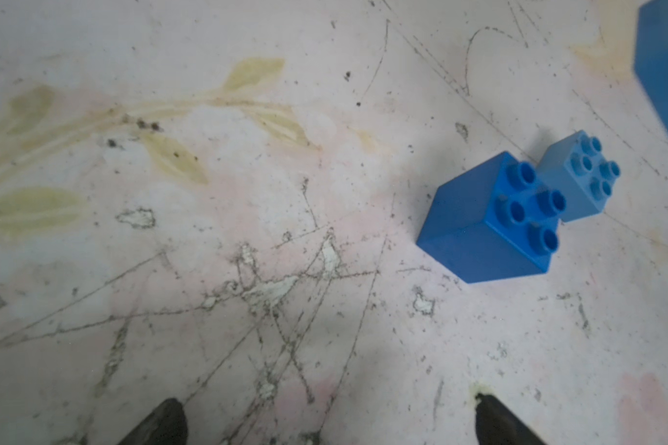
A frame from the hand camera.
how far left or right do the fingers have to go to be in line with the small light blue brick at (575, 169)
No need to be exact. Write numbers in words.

Twelve centimetres right

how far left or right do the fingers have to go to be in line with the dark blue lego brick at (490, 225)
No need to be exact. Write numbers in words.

Five centimetres right

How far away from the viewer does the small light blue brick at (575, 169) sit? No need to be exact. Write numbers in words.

Seventeen centimetres

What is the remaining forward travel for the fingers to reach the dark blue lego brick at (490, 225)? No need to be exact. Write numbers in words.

Four centimetres

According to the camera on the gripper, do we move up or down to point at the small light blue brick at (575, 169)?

Up

